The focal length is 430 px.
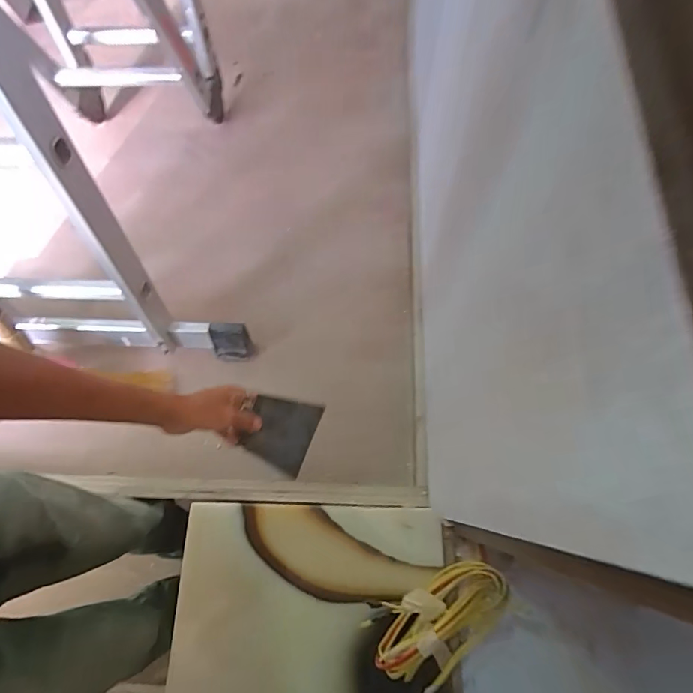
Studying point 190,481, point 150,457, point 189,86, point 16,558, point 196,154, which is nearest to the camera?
point 16,558

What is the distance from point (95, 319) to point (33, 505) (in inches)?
17.10

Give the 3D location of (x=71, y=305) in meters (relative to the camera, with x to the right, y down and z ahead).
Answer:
(-0.536, -0.080, 0.846)

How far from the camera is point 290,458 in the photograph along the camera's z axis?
59.7 cm

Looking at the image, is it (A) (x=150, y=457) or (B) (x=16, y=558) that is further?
(A) (x=150, y=457)

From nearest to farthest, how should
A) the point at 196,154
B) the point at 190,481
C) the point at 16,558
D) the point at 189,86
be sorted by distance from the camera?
the point at 16,558 → the point at 190,481 → the point at 189,86 → the point at 196,154

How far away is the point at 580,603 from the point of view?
61.4cm

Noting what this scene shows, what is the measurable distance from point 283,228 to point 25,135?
56.9cm

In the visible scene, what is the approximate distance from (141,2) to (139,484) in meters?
0.847

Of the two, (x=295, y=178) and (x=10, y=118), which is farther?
(x=295, y=178)

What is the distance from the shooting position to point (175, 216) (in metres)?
1.063

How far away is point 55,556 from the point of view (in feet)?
1.743

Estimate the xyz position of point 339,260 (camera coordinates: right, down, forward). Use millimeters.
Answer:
(-16, -198, 1002)

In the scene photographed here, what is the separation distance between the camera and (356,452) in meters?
0.855

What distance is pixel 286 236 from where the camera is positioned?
40.56 inches

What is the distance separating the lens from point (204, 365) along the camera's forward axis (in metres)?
0.902

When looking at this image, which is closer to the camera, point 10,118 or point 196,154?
point 10,118

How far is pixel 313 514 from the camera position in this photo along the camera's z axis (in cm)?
63.1

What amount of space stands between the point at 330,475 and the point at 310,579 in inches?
9.68

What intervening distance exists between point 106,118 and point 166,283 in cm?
54.7

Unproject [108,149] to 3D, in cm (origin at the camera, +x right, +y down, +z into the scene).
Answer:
(-62.2, -51.4, 113.4)

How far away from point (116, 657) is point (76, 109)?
3.814 ft

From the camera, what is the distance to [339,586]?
0.606 metres
